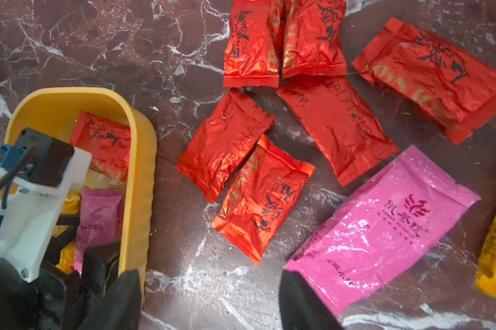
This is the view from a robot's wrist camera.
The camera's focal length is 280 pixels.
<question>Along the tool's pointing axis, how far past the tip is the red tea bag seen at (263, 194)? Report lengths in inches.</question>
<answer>5.2 in ahead.</answer>
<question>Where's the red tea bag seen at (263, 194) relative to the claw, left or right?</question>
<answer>Confirmed: right.</answer>
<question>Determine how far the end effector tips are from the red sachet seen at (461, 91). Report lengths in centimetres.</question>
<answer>Estimated at 23.6 cm.</answer>
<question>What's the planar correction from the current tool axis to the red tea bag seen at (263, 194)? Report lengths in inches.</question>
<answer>You'd move 1.8 in to the right and 2.8 in down.</answer>
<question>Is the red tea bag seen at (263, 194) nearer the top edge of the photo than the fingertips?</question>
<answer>Yes.</answer>
